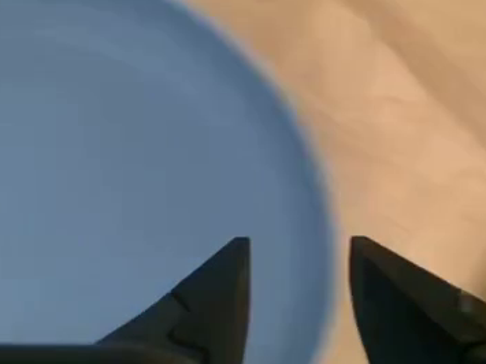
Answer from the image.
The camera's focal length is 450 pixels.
Operator: To point my fingers straight at the blue plate at <59, 143>, up or down in my image?
Robot: Up.
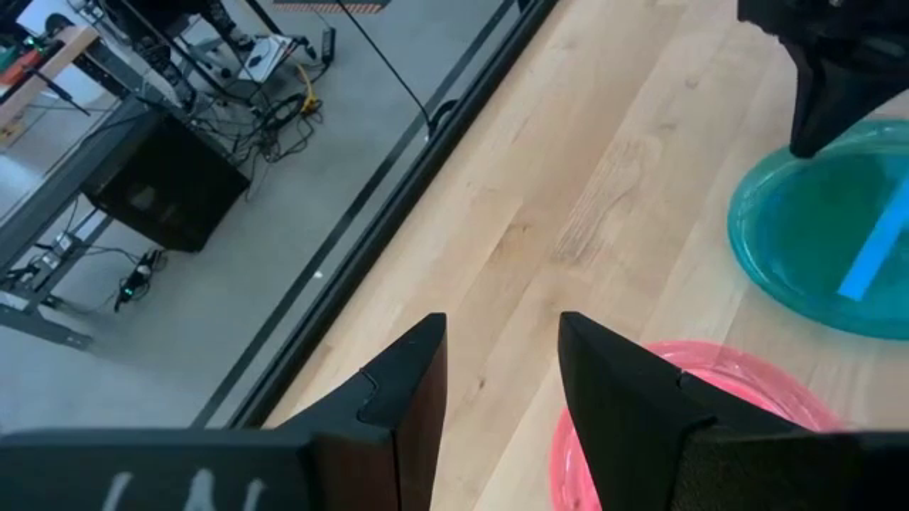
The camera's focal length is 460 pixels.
Operator: To point my fingers straight at the pink plate at <727, 368>, up or down in my image?
Robot: Down.
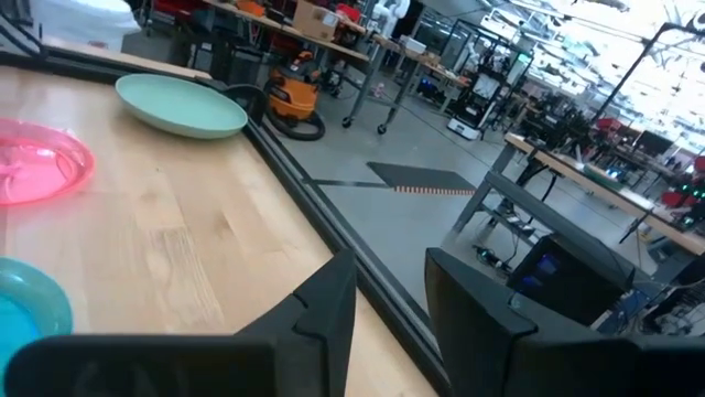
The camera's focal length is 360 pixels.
Operator: To point my fingers straight at the small teal plate at <35, 308>, up or down in my image?
Robot: Down.
